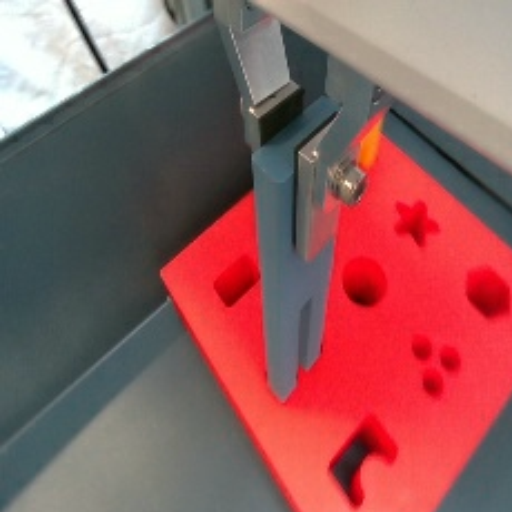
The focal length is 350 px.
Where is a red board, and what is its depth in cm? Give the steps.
Pixel: (435, 323)
Edges: (256, 443), (468, 212)
Size in pixels = sqrt((468 - 256)^2 + (443 - 212)^2) = 314 px
Real size ≈ 22.8 cm
Distance from the camera = focal length * real size / size in pixels = 350 * 22.8 / 314 = 25.4 cm
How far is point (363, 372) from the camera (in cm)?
24.6
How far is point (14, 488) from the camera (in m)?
0.270
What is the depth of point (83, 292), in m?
0.278
